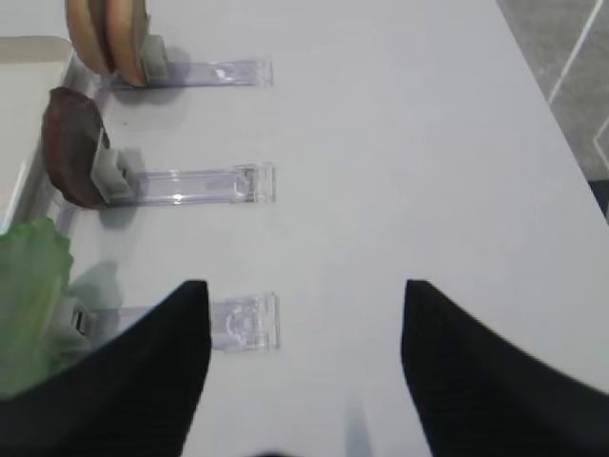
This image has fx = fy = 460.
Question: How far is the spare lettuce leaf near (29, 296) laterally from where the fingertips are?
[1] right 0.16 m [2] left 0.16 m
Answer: [2] left 0.16 m

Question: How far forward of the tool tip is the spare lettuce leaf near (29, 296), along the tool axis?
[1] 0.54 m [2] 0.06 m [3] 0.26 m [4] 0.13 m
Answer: [4] 0.13 m

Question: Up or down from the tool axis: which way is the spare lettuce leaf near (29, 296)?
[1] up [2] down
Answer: [2] down

